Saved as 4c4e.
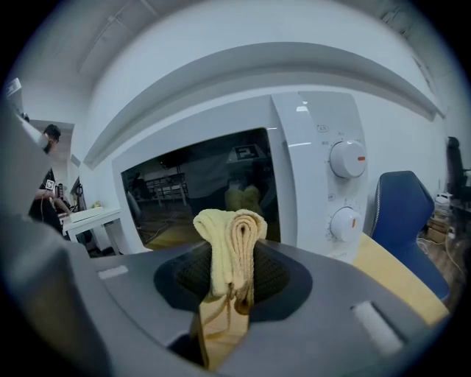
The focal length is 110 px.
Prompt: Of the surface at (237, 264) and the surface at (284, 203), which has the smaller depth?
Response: the surface at (237, 264)

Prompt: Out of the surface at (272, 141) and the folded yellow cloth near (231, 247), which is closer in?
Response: the folded yellow cloth near (231, 247)

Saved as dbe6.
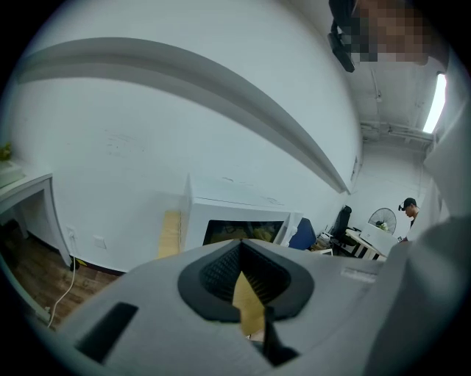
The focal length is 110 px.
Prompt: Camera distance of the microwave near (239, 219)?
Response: approx. 0.267 m

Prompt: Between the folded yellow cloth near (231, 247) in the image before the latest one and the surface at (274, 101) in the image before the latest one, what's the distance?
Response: approx. 0.138 m

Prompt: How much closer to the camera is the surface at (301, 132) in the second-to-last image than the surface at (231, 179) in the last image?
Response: 0.612 m

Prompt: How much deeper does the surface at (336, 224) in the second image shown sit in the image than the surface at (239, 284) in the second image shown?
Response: approx. 1.721 m

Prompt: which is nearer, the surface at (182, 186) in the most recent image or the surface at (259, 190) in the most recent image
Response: the surface at (182, 186) in the most recent image

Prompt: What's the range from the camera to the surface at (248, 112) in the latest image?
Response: approx. 0.625 m

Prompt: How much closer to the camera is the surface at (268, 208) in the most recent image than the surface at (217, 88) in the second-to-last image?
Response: 0.188 m

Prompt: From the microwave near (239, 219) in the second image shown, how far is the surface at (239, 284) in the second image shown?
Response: approx. 0.234 m

